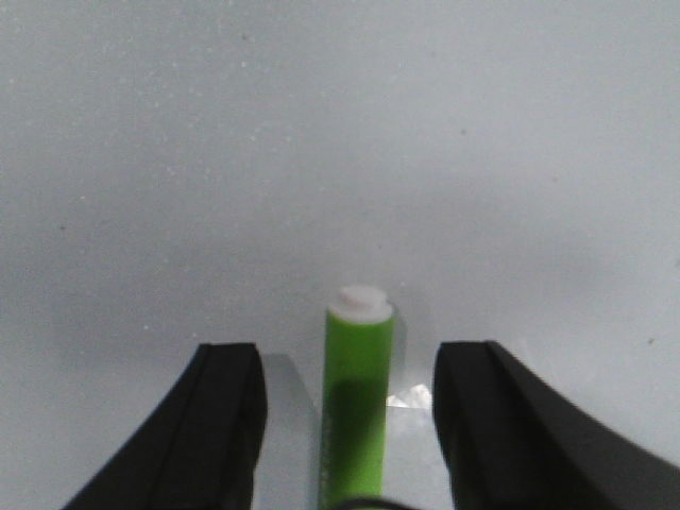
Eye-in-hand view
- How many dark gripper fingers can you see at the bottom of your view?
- Two.
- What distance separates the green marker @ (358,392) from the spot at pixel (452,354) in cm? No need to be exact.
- about 3 cm
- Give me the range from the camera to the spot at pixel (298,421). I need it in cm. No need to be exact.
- about 14 cm
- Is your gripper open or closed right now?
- My gripper is open, with a gap between its two fingers.
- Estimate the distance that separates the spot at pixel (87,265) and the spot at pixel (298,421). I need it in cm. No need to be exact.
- about 7 cm
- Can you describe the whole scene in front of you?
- I'm looking at a plain grey surface with small dark specks scattered over it. A green, marker-like object with a pale, whitish end lies between my two dark gripper fingers, and there is a bright whitish patch beside it.
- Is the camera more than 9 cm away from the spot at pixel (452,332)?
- yes
